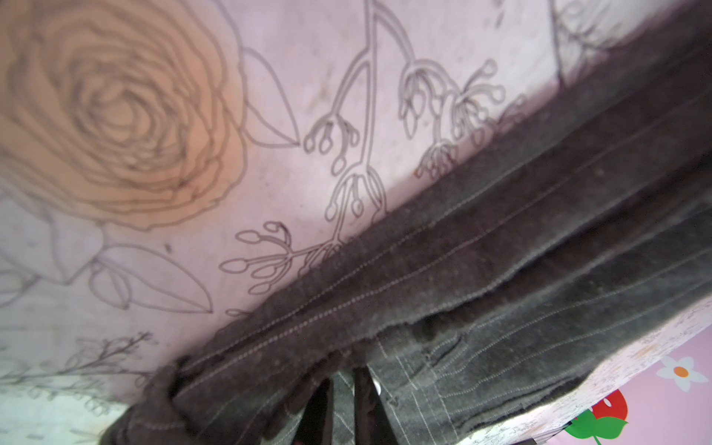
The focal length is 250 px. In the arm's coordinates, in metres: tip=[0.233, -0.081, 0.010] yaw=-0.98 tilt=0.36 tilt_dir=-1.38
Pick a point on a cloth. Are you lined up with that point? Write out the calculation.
Cloth: pixel (569, 223)
Where the gripper would land: (340, 366)
Gap right in the image ≈ 0.050 m
Gap up in the image ≈ 0.064 m
Image right, in the arm's axes = (cos(yaw), sin(yaw)) = (cos(-0.98), sin(-0.98)) = (0.557, -0.830)
Image up, in the arm's axes = (-sin(yaw), cos(yaw)) = (0.830, 0.557)
Move = gap right × image right + gap up × image up = 0.050 × (0.557, -0.830) + 0.064 × (0.830, 0.557) = (0.081, -0.006) m
Target = tip + move = (0.233, -0.081) + (0.081, -0.006) = (0.314, -0.087) m
Length of the move = √(0.081² + (-0.006)²) = 0.081 m
Lined up (within 0.02 m)? 0.081 ≥ 0.02, so no
